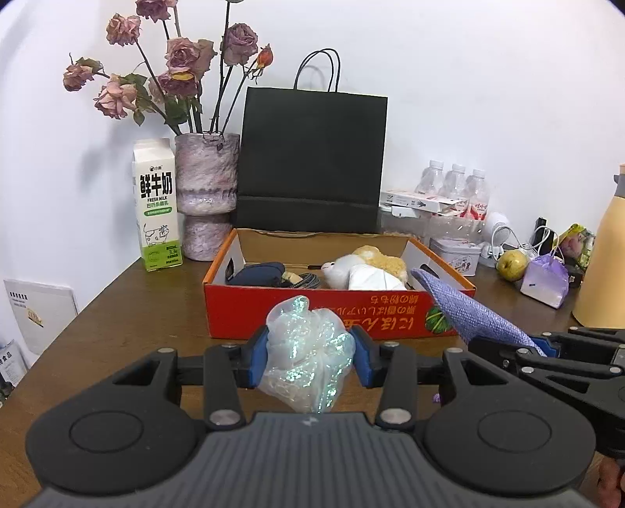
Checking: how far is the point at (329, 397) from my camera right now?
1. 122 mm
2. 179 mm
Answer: 1.
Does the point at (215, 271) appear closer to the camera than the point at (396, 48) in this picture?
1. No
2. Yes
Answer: 2.
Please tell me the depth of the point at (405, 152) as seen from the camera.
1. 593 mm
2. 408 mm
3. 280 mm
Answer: 1.
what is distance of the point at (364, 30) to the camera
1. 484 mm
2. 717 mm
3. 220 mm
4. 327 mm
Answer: 1.
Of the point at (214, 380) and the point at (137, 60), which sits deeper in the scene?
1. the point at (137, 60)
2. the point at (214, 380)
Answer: 1.
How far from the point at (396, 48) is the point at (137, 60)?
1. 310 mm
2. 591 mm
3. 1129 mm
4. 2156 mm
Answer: 2.
